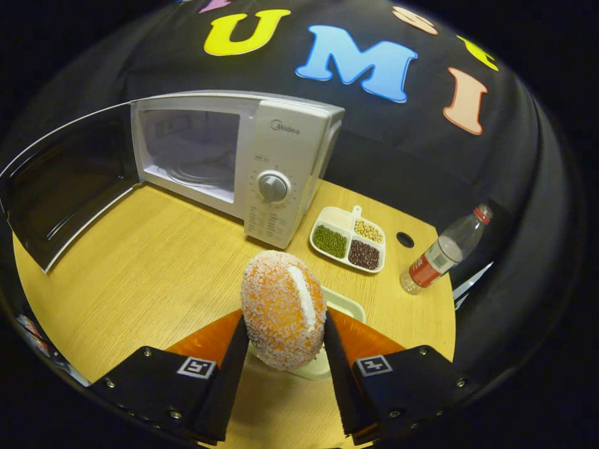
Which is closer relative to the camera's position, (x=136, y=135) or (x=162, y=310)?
(x=162, y=310)

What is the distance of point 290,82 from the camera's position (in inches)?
16.95

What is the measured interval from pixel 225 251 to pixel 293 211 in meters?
0.141

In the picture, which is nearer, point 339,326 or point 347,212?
point 339,326

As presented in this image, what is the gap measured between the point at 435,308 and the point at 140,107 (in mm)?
729

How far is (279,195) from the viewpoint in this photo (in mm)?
239

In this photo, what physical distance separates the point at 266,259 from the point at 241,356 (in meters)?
0.075

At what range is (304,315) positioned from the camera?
10.6 centimetres

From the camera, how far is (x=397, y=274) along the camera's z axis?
34.8 centimetres

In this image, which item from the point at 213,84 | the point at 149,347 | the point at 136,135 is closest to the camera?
the point at 149,347

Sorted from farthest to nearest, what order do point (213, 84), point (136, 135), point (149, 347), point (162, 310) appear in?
point (213, 84) > point (136, 135) > point (162, 310) > point (149, 347)

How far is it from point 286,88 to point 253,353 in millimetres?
672

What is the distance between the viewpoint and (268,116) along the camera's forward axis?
0.582 feet

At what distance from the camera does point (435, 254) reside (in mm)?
263

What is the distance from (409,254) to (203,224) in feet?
1.450

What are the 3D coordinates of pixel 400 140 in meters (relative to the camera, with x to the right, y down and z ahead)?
(0.292, -0.270, 0.469)

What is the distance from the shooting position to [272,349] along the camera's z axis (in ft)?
0.324

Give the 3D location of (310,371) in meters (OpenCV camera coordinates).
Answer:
(0.019, 0.209, 0.184)

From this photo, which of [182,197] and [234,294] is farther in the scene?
[182,197]

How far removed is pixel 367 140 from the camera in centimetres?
49.5

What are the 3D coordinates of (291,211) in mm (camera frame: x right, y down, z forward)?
(-11, -20, 261)

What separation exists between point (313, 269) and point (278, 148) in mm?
220

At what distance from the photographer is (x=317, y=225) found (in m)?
0.392
